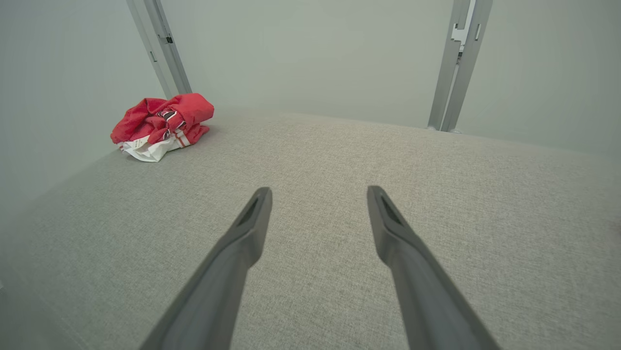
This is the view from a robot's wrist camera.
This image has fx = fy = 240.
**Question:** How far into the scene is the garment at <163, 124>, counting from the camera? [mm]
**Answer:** 396

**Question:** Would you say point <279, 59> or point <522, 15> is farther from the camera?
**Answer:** point <279, 59>

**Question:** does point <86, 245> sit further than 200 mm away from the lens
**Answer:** yes

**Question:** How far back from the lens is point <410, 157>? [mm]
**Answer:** 351

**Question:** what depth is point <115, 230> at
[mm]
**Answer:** 294

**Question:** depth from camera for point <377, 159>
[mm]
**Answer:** 351

